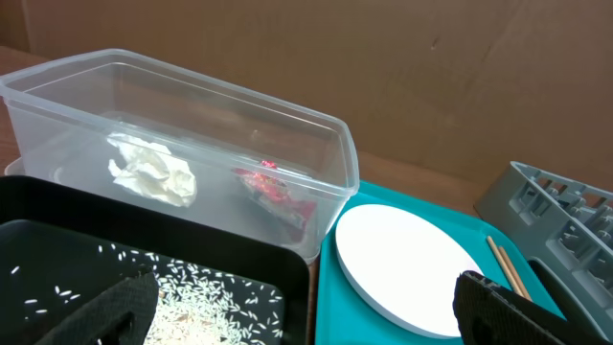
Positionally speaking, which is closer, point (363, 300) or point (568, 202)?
point (363, 300)

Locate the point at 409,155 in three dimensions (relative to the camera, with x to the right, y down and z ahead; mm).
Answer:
(213, -37, 652)

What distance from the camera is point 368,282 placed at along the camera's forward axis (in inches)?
12.67

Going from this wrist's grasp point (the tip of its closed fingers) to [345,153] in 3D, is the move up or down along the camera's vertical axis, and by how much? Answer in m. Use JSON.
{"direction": "up", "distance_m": 0.056}

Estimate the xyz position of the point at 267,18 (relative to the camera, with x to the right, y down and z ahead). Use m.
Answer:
(-0.067, -0.259, 0.519)

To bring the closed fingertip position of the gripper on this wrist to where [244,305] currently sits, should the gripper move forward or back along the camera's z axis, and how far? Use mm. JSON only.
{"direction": "forward", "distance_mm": 167}

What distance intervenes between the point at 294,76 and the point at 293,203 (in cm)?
35.3

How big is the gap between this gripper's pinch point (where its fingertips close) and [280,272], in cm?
19.6

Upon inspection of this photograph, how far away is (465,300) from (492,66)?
594 millimetres

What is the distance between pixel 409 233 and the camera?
1.360 feet

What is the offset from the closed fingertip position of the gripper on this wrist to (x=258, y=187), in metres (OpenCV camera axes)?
(-0.042, -0.022, 0.174)

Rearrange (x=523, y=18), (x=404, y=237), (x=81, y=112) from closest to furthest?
(x=81, y=112), (x=404, y=237), (x=523, y=18)

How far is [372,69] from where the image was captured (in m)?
0.560

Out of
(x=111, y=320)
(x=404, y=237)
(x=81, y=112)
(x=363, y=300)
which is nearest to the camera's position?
(x=111, y=320)

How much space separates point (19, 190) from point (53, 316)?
10.46 inches

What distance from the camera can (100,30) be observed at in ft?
1.745

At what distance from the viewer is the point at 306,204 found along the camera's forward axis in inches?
10.97

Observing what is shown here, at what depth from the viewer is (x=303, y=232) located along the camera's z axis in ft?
0.990

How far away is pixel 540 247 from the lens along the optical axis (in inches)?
16.90

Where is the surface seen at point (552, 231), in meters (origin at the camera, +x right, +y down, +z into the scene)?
(0.336, 0.080, 0.422)

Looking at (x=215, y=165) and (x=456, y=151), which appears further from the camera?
(x=456, y=151)

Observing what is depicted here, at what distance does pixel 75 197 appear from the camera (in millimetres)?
259

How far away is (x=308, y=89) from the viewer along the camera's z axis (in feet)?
1.901

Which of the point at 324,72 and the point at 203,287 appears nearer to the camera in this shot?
the point at 203,287

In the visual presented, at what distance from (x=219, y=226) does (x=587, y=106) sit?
2.348ft

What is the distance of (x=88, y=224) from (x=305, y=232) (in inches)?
7.52

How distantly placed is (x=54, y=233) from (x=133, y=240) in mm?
64
